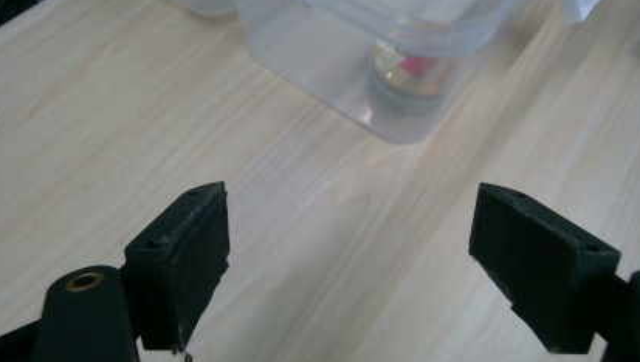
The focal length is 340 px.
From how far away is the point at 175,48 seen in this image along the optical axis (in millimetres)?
290

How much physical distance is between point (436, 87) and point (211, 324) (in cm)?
19.4

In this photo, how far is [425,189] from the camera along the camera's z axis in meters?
0.228

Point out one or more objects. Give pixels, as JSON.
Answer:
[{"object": "tin", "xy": [406, 76]}]

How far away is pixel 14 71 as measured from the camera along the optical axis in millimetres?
284

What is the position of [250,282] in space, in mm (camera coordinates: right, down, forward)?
(-43, 62, 205)

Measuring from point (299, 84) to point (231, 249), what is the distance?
0.137m

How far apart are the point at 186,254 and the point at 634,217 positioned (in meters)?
0.273

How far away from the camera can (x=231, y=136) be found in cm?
25.0

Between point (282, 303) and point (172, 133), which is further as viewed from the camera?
point (172, 133)

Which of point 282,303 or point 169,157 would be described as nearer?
point 282,303

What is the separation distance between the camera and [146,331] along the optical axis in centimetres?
6.8

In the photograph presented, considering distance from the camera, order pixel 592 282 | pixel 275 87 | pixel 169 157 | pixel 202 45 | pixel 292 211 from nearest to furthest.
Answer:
pixel 592 282 < pixel 292 211 < pixel 169 157 < pixel 275 87 < pixel 202 45

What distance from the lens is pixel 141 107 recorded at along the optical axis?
264 mm

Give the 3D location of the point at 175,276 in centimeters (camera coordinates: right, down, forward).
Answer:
(-2.8, 1.9, 6.6)

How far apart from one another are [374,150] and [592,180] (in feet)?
0.489

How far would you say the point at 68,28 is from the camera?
0.304 m

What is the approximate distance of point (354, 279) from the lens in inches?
8.04
